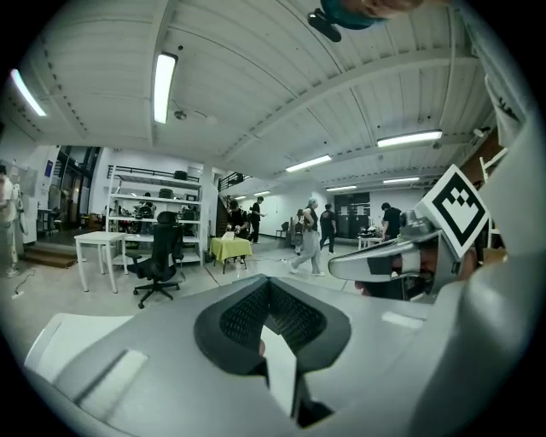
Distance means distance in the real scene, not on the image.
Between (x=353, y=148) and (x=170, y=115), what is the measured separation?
12.901 feet

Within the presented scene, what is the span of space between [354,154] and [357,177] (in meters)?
2.051

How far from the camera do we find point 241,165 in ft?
12.638

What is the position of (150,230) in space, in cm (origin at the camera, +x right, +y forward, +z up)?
(-280.7, 238.4, -31.7)

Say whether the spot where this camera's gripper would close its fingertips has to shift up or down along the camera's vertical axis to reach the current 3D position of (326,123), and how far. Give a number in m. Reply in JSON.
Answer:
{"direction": "up", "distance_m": 1.768}

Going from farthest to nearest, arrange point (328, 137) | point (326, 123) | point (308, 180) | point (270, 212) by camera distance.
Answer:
point (270, 212) → point (308, 180) → point (328, 137) → point (326, 123)

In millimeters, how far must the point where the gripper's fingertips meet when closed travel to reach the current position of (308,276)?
2715

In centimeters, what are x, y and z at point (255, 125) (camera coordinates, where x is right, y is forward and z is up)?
(-27.6, 217.4, 175.1)

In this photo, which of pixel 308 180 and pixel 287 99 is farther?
pixel 308 180

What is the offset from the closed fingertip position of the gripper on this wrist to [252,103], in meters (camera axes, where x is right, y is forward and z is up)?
(-0.286, 1.519, 1.829)

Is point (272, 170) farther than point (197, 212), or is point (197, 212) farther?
point (272, 170)

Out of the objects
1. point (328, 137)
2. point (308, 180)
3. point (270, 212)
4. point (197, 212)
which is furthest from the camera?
point (270, 212)

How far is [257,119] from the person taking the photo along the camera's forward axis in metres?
1.993

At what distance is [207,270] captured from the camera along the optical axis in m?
2.370

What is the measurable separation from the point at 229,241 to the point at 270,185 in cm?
393.7

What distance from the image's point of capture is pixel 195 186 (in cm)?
274.3

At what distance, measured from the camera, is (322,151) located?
2934 mm

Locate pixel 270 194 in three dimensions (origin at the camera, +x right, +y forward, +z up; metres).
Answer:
(0.047, 6.155, 1.088)

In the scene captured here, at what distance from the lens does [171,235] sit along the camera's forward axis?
1.352m

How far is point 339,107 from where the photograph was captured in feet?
5.008

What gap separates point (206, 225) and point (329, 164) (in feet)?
11.824

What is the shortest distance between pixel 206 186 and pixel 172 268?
7.730 feet

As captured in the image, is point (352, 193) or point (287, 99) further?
point (352, 193)

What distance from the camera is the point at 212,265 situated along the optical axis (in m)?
2.722

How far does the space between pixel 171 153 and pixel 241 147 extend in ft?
5.975

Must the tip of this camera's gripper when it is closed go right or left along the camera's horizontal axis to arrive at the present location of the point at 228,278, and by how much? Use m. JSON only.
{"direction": "left", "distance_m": 0.770}

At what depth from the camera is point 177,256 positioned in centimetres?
170.6
